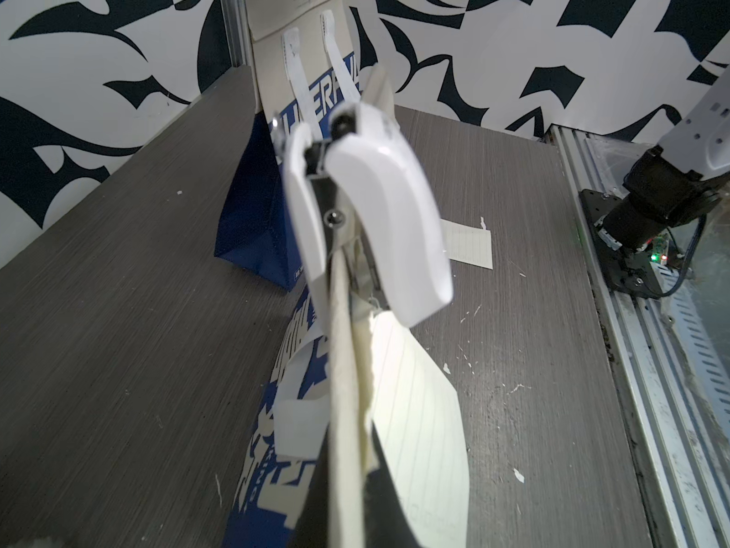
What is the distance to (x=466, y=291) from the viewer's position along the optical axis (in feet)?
1.346

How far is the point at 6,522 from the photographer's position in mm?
220

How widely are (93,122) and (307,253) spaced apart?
0.533 m

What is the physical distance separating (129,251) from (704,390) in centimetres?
70.2

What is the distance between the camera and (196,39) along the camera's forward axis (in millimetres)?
543

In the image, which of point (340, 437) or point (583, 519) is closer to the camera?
point (340, 437)

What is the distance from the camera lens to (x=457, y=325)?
1.244 ft

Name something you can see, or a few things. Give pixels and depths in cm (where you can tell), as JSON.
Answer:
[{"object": "hanging receipt", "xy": [415, 417]}, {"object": "stapler", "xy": [372, 199], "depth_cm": 6.4}]

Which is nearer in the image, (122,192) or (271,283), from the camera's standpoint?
(271,283)

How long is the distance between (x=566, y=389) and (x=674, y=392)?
0.435ft

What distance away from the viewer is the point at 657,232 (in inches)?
17.56

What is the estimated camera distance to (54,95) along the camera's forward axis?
34.8 cm

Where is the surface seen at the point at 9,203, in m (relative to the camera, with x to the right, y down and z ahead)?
(-0.418, -0.077, 0.330)

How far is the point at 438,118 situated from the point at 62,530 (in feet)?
2.471

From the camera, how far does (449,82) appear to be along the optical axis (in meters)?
0.671

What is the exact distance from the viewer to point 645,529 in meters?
0.298

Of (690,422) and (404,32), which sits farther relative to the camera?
(404,32)

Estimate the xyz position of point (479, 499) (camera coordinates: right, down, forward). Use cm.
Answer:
(10.0, 18.7, 28.6)
